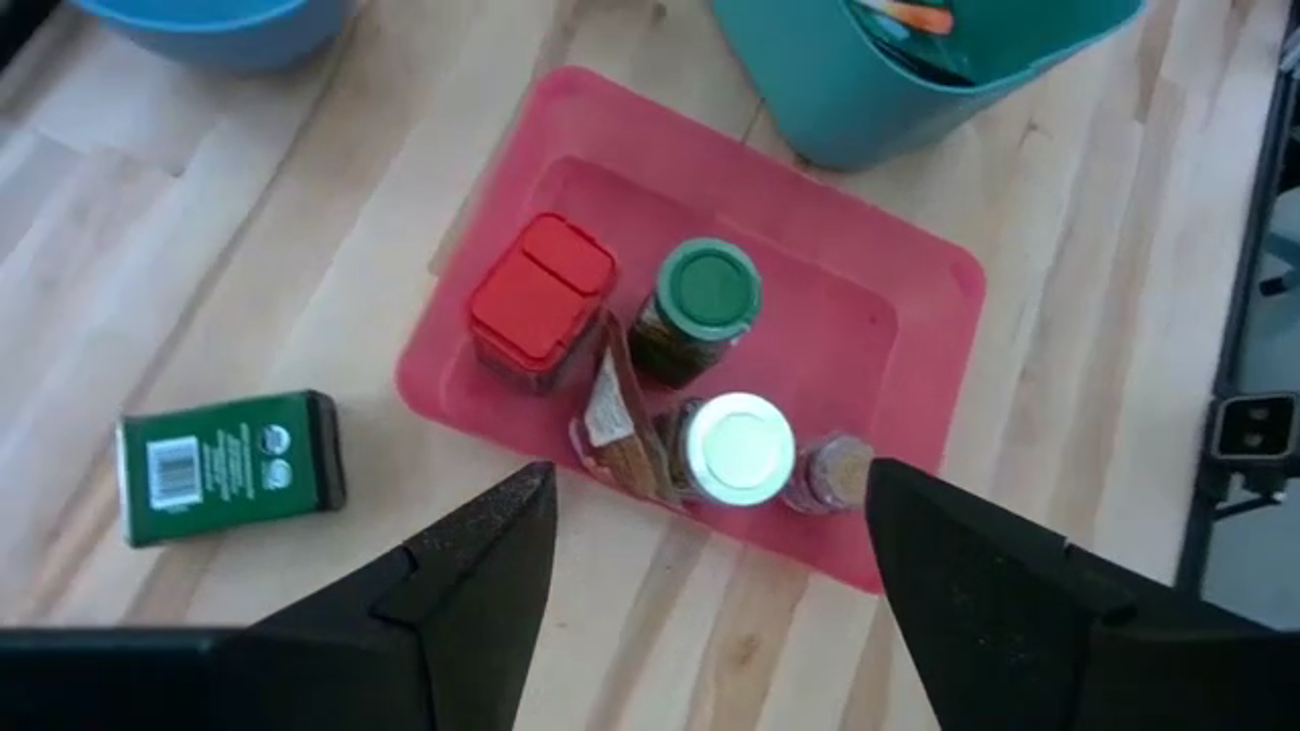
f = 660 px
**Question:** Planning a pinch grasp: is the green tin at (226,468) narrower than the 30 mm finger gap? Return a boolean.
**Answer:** False

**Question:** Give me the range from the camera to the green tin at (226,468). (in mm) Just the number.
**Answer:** 291

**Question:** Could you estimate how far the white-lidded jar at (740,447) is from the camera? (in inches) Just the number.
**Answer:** 10.2

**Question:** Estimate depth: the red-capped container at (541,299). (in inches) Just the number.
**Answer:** 11.0

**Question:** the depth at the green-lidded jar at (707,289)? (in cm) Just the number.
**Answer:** 26.8

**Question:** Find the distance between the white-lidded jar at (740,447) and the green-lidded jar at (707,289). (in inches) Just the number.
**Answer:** 2.6

